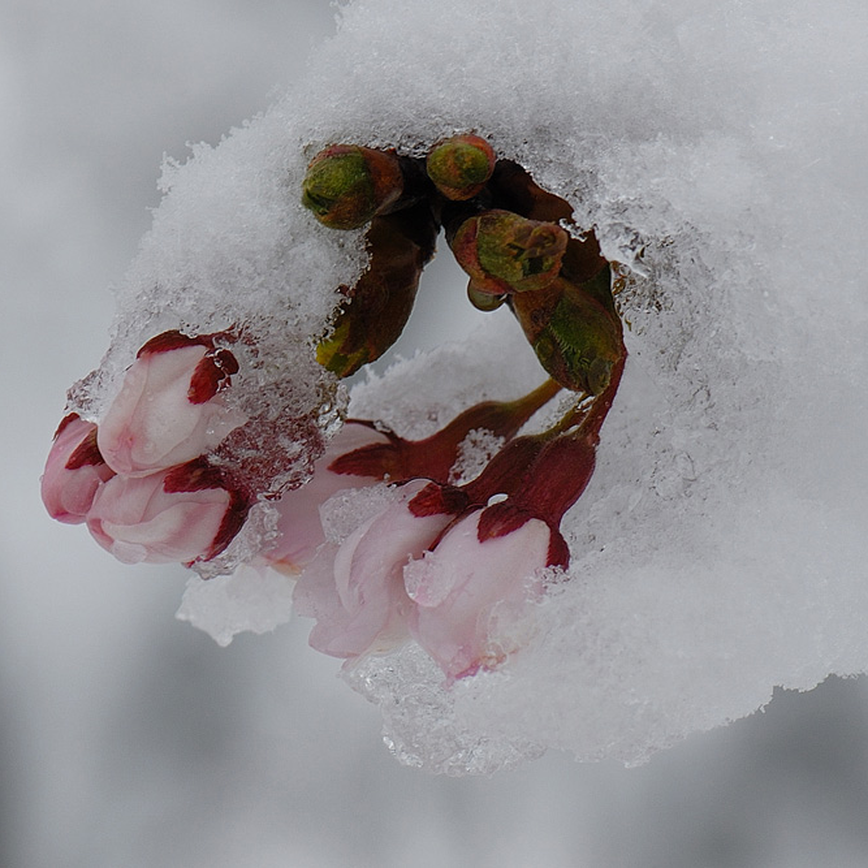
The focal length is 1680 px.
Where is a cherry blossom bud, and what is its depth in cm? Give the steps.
Pixel: (368, 581)
Endpoints: (323, 652), (428, 483)
Span in pixels = √((428 − 323)² + (652 − 483)²) = 199 px
True span ≈ 1.4 cm
Depth = focal length × true span / span in pixels = 1680 × 1.4 / 199 = 11.8 cm
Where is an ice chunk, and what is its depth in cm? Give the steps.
Pixel: (237, 603)
Endpoints: (177, 612), (292, 594)
Span in pixels = √((292 − 177)² + (612 − 594)²) = 116 px
True span ≈ 1.1 cm
Depth = focal length × true span / span in pixels = 1680 × 1.1 / 116 = 15.9 cm
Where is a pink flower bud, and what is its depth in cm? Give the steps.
Pixel: (476, 592)
Endpoints: (432, 656), (527, 515)
Span in pixels = √((527 − 432)² + (656 − 515)²) = 170 px
True span ≈ 1.2 cm
Depth = focal length × true span / span in pixels = 1680 × 1.2 / 170 = 11.9 cm
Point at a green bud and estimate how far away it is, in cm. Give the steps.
Pixel: (380, 292)
Endpoints: (337, 375), (423, 204)
Span in pixels = √((423 − 337)² + (375 − 204)²) = 191 px
True span ≈ 1.4 cm
Depth = focal length × true span / span in pixels = 1680 × 1.4 / 191 = 12.3 cm
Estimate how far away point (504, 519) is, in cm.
12.0
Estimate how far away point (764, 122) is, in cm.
11.5
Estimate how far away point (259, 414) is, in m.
0.120
